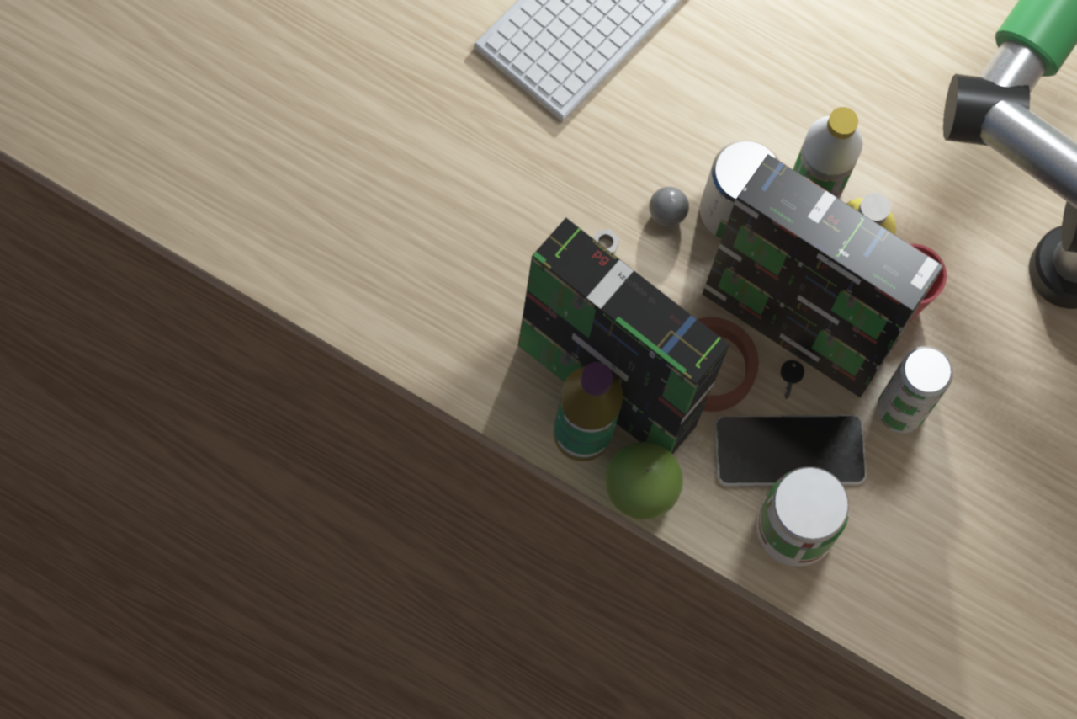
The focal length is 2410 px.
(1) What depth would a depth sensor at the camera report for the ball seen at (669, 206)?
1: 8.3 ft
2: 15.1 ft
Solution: 1
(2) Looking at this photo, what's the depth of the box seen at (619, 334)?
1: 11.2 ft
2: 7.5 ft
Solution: 2
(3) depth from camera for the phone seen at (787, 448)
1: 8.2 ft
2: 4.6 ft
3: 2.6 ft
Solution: 1
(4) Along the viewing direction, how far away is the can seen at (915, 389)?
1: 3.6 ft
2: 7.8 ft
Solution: 2
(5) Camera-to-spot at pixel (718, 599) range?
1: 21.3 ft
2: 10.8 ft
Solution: 2
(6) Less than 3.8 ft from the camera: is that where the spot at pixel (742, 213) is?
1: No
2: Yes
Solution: 1
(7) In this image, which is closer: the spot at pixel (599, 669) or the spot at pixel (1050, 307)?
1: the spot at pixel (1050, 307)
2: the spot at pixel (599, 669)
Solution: 1
